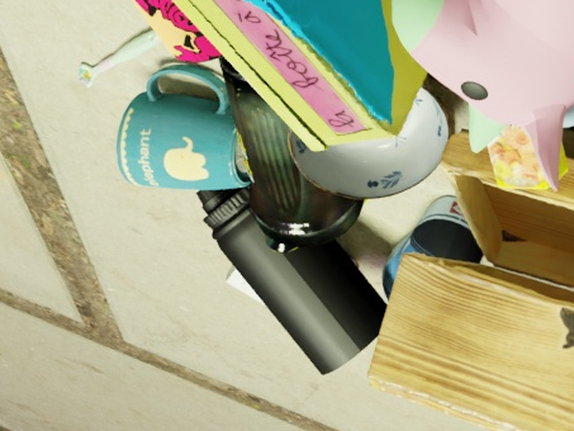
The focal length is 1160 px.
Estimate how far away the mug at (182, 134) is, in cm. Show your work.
Edge pixels: (116, 135), (237, 135)
Actual size across the line of sight ≈ 10.3 cm
Size in pixels = 237 - 116 = 121 px
Depth = focal length * actual size / size in pixels = 1160 * 10.3 / 121 = 98.7 cm
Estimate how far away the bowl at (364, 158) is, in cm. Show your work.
Edge pixels: (302, 175), (447, 120)
Actual size across the line of sight ≈ 11.2 cm
Size in pixels = sqrt((447 - 302)^2 + (175 - 120)^2) = 155 px
Depth = focal length * actual size / size in pixels = 1160 * 11.2 / 155 = 83.8 cm
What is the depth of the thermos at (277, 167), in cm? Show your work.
Edge pixels: (220, 61), (362, 208)
Actual size across the line of sight ≈ 16.2 cm
Size in pixels = sqrt((362 - 220)^2 + (208 - 61)^2) = 204 px
Depth = focal length * actual size / size in pixels = 1160 * 16.2 / 204 = 92.1 cm
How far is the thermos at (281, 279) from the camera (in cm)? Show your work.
Edge pixels: (202, 192), (344, 365)
Actual size across the line of sight ≈ 20.3 cm
Size in pixels = sqrt((344 - 202)^2 + (365 - 192)^2) = 224 px
Depth = focal length * actual size / size in pixels = 1160 * 20.3 / 224 = 105.1 cm
